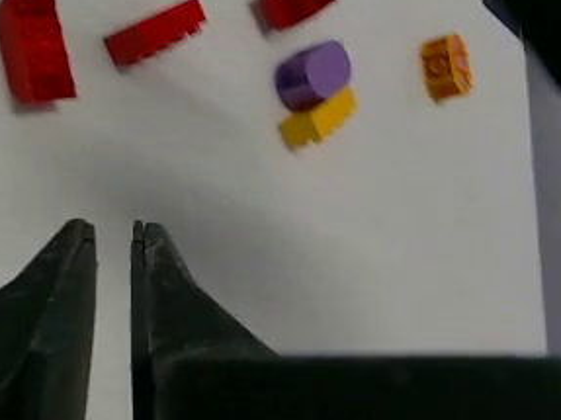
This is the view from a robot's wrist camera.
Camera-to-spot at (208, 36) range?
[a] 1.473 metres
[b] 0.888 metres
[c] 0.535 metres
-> c
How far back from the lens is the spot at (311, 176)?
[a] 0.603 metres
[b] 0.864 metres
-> a
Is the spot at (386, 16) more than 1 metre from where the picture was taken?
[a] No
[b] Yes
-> a
